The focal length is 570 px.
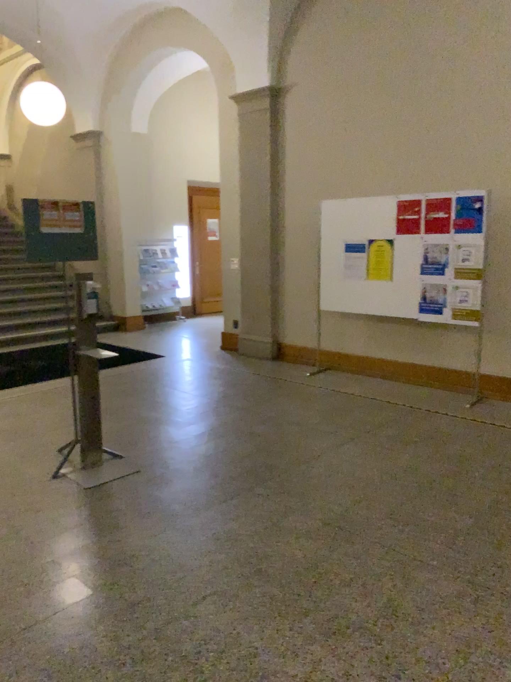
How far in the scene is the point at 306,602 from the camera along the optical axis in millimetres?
2439

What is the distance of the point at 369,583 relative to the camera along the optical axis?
8.43 ft

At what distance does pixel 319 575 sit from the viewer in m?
2.63

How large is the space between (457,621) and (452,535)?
2.27ft

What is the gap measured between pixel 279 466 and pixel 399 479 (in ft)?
2.61

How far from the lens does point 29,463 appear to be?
397 cm

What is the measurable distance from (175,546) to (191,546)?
0.27 feet

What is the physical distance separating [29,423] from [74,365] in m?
1.20

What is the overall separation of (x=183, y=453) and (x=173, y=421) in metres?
0.71

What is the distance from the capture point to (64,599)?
2479 mm

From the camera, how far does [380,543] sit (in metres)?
2.90

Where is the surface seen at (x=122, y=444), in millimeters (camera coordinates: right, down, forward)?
(-990, 835, 4262)

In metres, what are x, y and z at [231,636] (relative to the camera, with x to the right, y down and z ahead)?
(-0.09, 1.19, 2.23)

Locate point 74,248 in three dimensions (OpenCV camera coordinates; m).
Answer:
(-1.22, -0.58, 3.84)

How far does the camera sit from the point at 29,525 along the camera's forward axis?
3.12 meters

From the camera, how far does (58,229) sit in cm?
381

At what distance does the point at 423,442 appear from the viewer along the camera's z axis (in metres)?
4.27
